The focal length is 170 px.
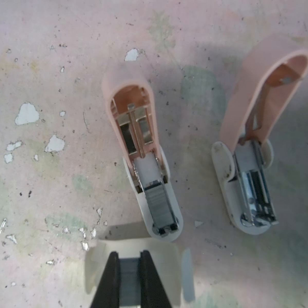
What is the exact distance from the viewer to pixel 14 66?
0.14 m

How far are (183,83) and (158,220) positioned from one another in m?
0.10

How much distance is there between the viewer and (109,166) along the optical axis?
0.14m

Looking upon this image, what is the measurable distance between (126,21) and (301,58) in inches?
5.00

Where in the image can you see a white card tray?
(170,263)

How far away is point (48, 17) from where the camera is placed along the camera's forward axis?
5.68 inches

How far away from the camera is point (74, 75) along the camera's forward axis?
0.14 m

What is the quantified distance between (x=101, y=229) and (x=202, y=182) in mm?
87

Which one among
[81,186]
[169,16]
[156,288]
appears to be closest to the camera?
[156,288]

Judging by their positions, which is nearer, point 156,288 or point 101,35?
point 156,288

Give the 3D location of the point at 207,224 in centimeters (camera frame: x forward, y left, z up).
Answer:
(13.9, -4.0, -5.1)

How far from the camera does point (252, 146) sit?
127 mm

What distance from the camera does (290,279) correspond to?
140 millimetres

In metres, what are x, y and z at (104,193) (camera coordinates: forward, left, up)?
(0.134, 0.041, -0.030)

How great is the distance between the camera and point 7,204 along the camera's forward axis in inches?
4.95

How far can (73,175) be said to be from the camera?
0.13 meters

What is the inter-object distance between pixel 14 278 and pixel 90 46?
191 mm

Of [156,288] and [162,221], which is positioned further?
[162,221]
